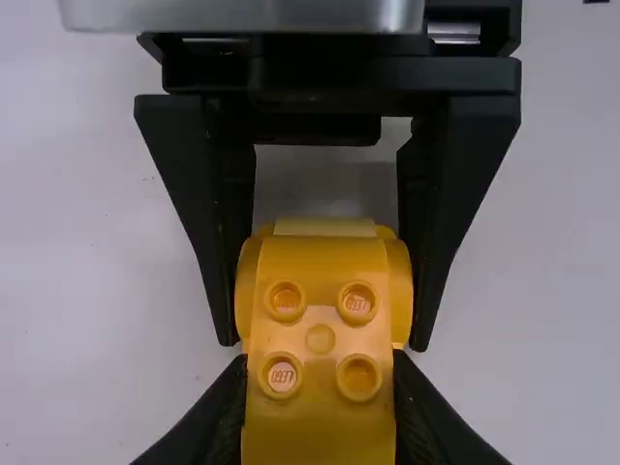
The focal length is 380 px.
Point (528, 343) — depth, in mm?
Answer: 138 millimetres
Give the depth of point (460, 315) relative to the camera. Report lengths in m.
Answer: 0.143 metres
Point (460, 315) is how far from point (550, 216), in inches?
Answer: 2.4 inches
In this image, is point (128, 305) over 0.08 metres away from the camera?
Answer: Yes
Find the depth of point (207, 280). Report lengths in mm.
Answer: 115 millimetres
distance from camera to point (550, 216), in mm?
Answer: 159 millimetres
